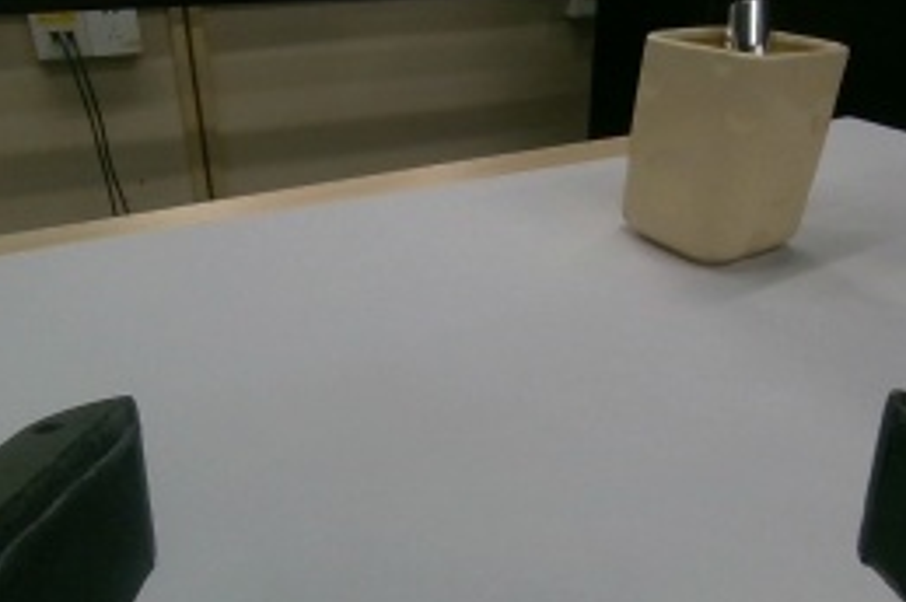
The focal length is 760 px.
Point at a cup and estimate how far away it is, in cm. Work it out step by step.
Pixel: (736, 141)
Edge pixels: (711, 259), (745, 52)
Span in pixels = sqrt((745 - 711)**2 + (259 - 52)**2) = 210 px
Real span ~ 10.1 cm
Distance = focal length * real span / span in pixels = 760 * 10.1 / 210 = 36.6 cm
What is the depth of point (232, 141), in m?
1.49
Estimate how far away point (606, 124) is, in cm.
152.3
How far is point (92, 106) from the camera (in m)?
1.32
